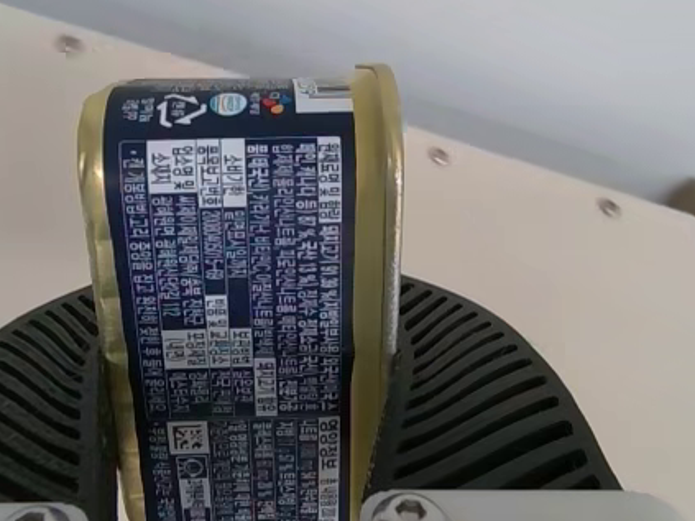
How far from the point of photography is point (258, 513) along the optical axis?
10.5 cm

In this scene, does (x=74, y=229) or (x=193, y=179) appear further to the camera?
(x=74, y=229)

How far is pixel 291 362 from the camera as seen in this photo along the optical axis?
98 mm

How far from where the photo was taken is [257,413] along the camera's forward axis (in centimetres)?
10.0

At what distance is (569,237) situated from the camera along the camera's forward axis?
47.3 centimetres

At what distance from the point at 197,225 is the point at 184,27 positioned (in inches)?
16.52

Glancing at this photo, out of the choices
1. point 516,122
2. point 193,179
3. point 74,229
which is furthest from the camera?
point 516,122

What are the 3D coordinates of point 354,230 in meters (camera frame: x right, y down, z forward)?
(0.001, -0.004, 0.093)

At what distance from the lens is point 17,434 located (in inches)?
3.12

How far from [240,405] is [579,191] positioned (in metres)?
0.45

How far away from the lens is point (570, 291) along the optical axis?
0.45 metres

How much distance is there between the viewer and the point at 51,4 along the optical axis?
17.86 inches

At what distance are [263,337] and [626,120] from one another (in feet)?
1.62

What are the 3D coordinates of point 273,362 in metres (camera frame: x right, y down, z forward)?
(-0.011, 0.016, 0.097)

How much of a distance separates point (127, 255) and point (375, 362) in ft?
0.13

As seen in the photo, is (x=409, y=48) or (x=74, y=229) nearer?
(x=74, y=229)

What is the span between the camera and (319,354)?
0.320 feet

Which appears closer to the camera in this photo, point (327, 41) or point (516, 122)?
point (327, 41)

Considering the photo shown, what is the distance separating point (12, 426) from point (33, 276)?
28.0 cm

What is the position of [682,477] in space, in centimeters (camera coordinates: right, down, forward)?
(21.3, 13.8, 41.7)

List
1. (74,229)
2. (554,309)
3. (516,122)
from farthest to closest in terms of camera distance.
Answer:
(516,122)
(554,309)
(74,229)

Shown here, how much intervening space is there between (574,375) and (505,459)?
36.9 cm

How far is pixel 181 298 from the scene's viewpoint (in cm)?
9.3
